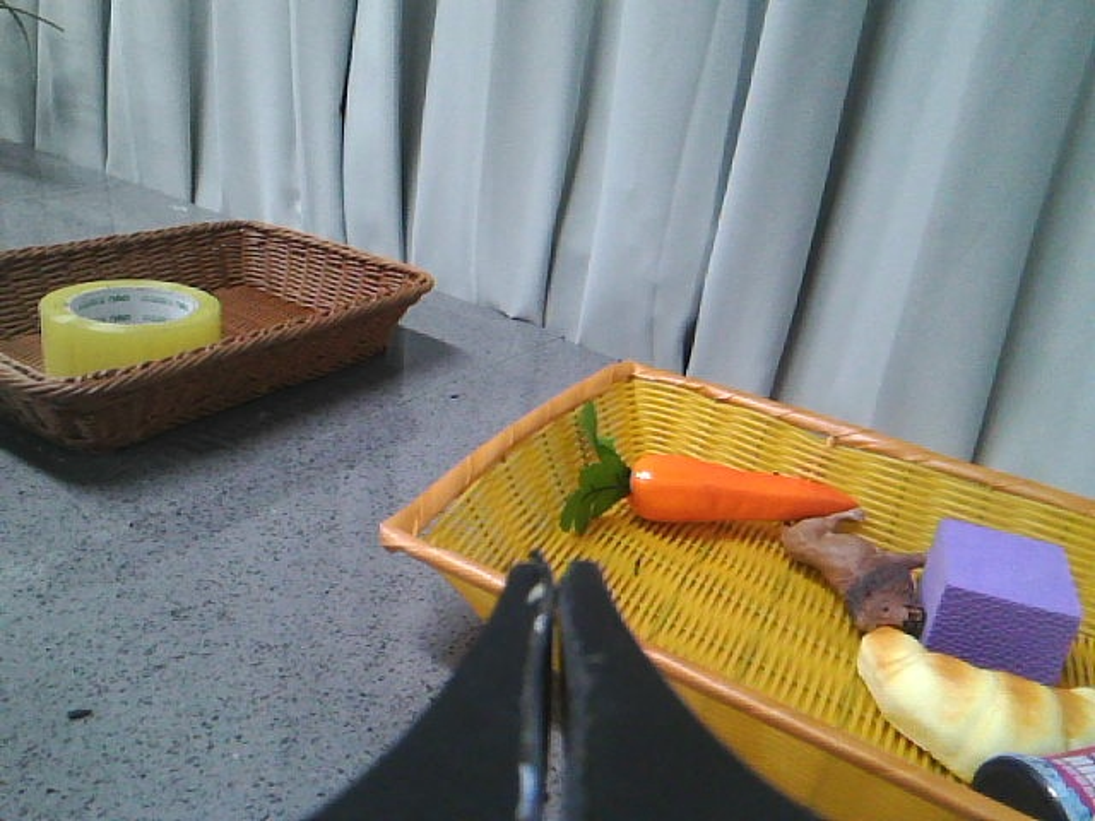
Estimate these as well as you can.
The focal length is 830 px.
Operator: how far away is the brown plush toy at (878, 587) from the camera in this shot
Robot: Around 43.3 centimetres.
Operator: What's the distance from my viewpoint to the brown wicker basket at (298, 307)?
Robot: Around 74.9 centimetres.
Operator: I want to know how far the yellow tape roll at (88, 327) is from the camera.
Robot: Around 51.9 centimetres.
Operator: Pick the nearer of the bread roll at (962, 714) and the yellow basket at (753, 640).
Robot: The bread roll.
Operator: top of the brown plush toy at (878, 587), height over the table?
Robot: Around 3.8 centimetres.
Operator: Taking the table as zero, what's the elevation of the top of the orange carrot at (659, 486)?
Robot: Around 4.6 centimetres.
